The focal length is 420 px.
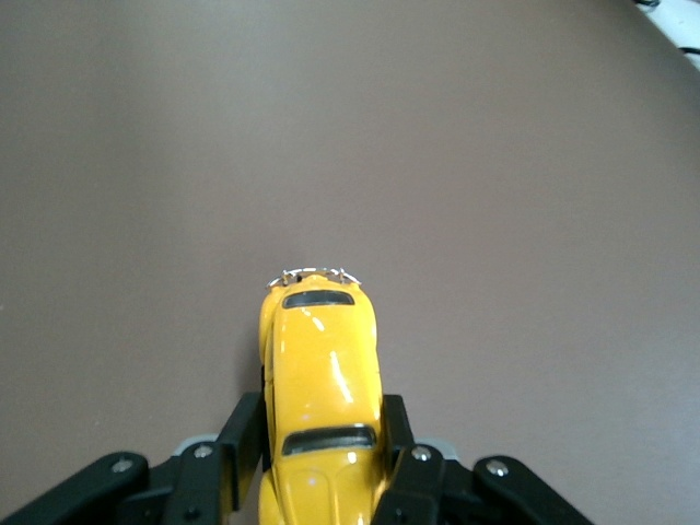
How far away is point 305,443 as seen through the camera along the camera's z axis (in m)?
0.134

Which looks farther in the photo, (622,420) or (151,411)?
(622,420)

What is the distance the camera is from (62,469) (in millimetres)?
173

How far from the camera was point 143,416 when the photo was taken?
0.618ft

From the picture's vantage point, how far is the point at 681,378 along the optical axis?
0.818 feet

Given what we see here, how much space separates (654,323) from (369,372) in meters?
0.221

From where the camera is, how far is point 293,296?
160 mm

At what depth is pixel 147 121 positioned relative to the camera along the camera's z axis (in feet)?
0.895

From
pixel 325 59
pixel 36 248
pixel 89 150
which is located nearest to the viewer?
pixel 36 248

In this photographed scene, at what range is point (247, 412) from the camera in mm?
141

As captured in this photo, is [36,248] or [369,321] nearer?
[369,321]

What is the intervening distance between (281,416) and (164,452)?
81mm

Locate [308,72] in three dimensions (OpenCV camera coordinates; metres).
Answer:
(-0.034, -0.148, 0.326)

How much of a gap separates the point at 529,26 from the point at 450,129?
199 millimetres

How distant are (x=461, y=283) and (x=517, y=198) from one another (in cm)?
8.9

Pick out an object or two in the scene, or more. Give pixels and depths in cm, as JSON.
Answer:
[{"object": "car", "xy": [319, 372], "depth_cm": 14.4}]

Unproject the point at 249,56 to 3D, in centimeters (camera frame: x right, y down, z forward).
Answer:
(-7.9, -16.0, 32.3)

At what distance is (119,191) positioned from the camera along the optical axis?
0.244m
